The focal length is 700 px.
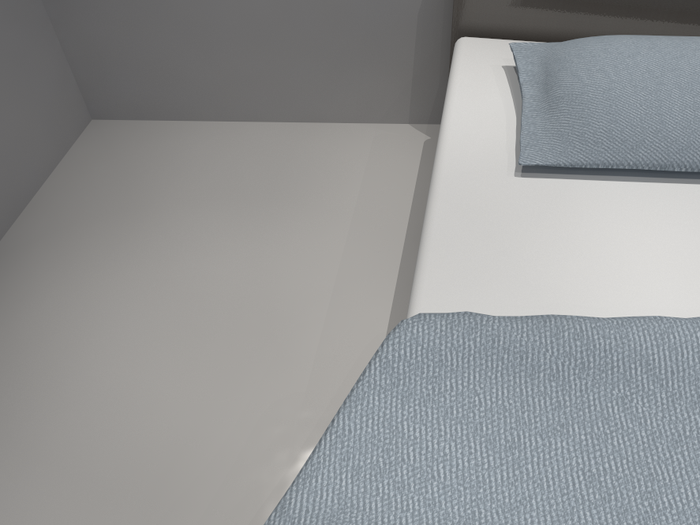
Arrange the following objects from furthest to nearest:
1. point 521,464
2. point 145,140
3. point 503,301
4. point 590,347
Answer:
point 145,140 → point 503,301 → point 590,347 → point 521,464

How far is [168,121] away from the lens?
243cm

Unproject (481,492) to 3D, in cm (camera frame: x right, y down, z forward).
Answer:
(20, 35, 108)

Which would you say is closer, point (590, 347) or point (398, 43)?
point (590, 347)

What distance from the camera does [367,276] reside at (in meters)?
1.94

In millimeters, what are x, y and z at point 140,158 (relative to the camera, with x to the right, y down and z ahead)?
(-688, -342, 2314)

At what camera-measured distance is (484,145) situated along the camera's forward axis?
5.35 feet

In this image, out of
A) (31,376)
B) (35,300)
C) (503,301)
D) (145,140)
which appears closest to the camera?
(503,301)

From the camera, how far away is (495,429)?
1132mm

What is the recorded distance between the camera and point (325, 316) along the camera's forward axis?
1865mm

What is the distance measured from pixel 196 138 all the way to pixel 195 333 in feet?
2.61

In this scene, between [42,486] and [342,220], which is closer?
[42,486]

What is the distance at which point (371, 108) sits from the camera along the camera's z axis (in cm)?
232

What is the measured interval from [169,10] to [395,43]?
26.9 inches

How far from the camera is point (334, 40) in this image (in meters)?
2.13

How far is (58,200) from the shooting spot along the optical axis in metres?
2.21

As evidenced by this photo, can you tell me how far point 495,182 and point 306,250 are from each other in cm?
66

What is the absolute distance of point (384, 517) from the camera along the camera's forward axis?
106cm

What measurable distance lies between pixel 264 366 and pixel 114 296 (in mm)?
495

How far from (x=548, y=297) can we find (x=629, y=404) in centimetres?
27

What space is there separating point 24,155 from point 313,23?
3.16 ft

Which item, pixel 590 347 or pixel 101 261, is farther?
pixel 101 261

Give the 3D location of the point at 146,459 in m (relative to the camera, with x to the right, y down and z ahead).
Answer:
(-0.47, 0.46, 1.63)
